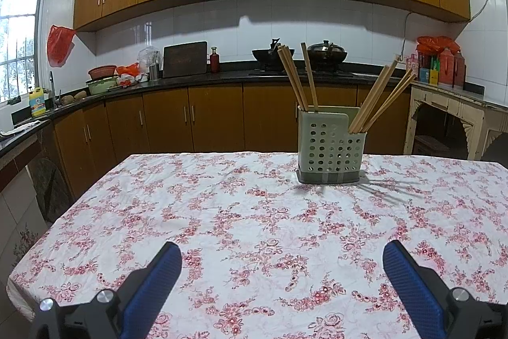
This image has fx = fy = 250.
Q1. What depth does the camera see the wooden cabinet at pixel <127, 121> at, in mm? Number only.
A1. 1565

